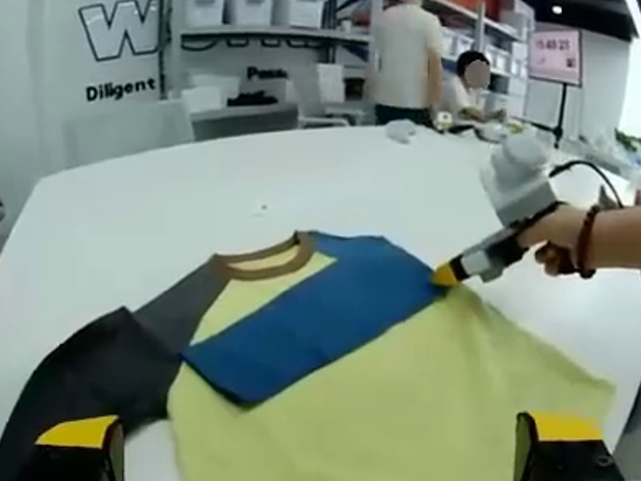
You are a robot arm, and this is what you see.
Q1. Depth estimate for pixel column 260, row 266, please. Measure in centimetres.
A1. 42.1 cm

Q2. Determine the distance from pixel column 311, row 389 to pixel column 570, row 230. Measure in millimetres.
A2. 271 mm

